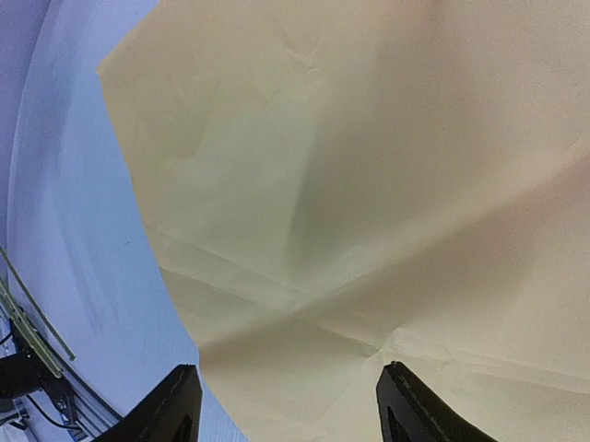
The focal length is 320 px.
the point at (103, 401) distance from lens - 11.5 inches
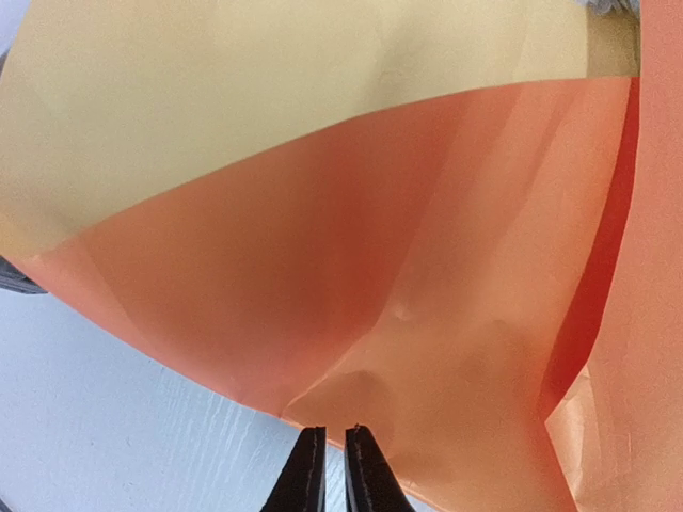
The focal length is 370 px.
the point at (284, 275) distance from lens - 5.8 inches
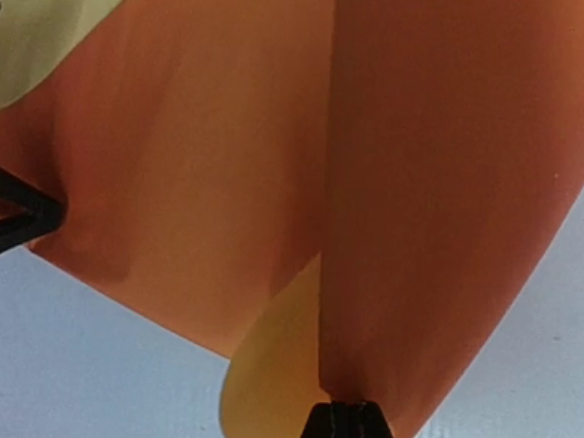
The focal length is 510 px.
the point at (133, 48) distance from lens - 10.6 inches
